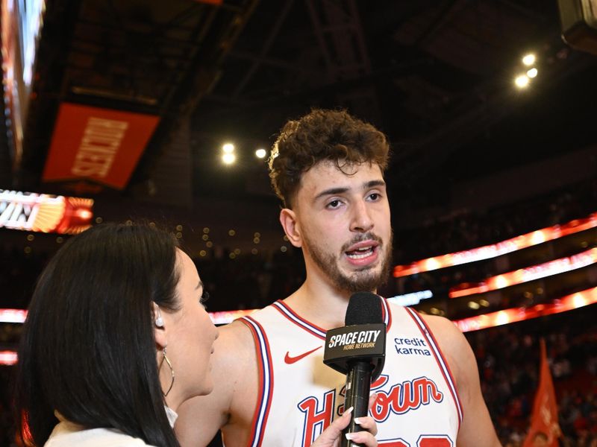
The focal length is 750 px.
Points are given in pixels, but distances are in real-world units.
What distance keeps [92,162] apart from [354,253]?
30.4 feet

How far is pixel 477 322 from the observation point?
827 inches

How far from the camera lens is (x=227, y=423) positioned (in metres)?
2.58

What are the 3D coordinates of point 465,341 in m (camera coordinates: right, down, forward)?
(0.63, 0.45, 2.87)

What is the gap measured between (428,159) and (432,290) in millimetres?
5829

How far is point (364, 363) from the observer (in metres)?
1.98

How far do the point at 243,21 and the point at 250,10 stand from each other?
14.8 inches

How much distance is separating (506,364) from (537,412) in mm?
10217

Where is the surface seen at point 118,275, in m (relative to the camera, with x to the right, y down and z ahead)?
(-0.37, 0.11, 1.57)

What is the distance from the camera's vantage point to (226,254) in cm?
2062

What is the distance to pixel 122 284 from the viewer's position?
1551mm

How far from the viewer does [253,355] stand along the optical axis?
8.41 feet

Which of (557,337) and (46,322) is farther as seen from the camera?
(557,337)

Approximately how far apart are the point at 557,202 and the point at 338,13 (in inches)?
372

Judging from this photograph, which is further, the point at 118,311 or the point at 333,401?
the point at 333,401

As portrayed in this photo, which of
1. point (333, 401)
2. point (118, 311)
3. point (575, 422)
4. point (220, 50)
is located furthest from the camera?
point (575, 422)

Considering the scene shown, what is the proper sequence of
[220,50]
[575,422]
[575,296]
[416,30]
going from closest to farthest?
1. [220,50]
2. [575,422]
3. [416,30]
4. [575,296]

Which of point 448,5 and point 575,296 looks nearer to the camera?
point 448,5

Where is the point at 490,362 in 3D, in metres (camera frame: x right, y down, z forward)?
(4.48, 3.25, 17.59)

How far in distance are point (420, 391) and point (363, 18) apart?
44.5ft

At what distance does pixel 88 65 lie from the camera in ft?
32.2

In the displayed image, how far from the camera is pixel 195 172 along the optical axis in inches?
838

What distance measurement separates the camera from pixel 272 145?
315cm
